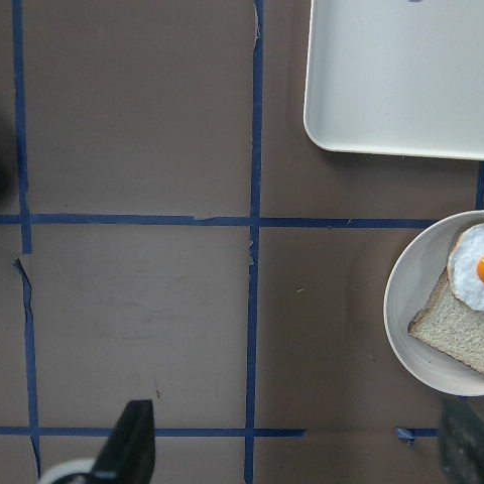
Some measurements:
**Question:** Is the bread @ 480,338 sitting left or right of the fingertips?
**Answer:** right

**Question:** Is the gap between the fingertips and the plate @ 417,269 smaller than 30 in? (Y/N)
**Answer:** Y

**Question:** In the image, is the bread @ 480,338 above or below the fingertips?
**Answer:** above

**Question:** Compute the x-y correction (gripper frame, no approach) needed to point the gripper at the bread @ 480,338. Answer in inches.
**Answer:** 8.8 right, 3.2 down

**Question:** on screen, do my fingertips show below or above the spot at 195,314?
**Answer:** below

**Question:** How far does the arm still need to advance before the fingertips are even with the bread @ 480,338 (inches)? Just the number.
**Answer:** 13.1

